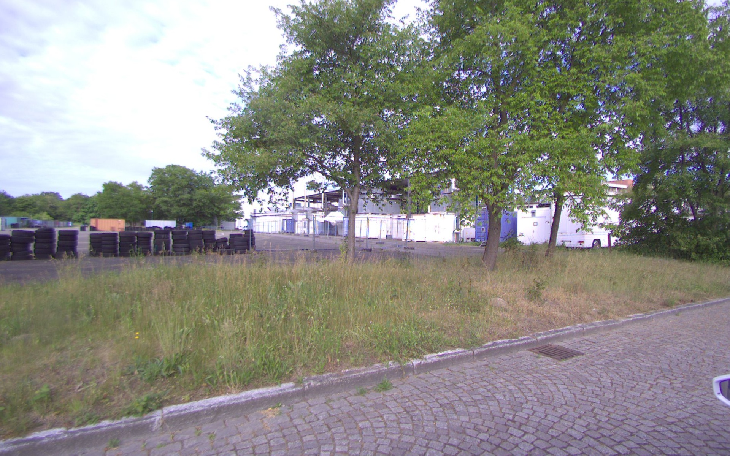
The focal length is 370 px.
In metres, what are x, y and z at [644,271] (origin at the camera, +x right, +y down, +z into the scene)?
(7.54, 1.08, 10.19)

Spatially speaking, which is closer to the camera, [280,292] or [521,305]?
[280,292]

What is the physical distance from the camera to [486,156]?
10.3 meters

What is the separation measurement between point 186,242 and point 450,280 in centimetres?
1385

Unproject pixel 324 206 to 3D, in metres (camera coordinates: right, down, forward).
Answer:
(-7.26, -3.91, 63.11)

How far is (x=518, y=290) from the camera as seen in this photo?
7.29 meters

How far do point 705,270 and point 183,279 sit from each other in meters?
14.1

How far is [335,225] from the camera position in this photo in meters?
60.2

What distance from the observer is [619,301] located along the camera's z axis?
726 cm

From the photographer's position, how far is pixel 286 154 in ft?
27.0

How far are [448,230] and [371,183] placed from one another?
26.9 metres

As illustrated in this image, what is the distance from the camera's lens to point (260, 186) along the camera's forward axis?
30.1ft

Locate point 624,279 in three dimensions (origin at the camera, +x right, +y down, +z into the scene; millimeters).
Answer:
(5955, 1074, 8674)

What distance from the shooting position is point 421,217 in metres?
38.5

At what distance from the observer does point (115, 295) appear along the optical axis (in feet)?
16.8

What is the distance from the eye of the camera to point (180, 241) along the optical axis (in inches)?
669

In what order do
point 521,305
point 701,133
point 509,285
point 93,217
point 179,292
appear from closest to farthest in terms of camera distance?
point 179,292
point 521,305
point 509,285
point 701,133
point 93,217

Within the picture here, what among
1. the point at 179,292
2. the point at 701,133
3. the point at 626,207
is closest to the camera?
the point at 179,292

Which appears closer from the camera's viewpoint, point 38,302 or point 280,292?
point 38,302

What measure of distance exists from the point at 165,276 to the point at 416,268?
5.87 metres

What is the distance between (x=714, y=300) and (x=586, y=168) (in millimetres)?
3959

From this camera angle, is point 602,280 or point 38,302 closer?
point 38,302

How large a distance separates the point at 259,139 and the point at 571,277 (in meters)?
8.36
